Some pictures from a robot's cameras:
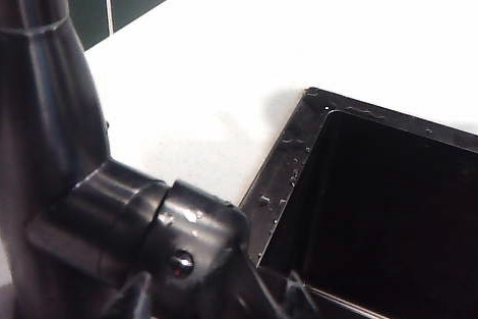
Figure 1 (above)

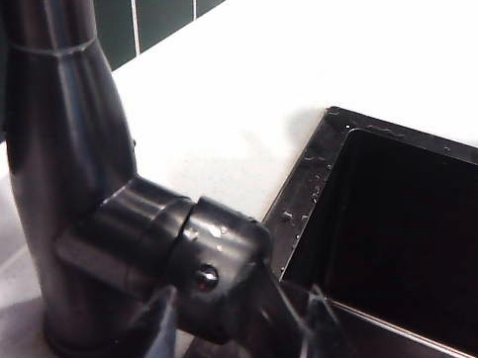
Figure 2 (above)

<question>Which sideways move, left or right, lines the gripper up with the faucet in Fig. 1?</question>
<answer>left</answer>
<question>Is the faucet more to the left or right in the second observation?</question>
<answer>left</answer>
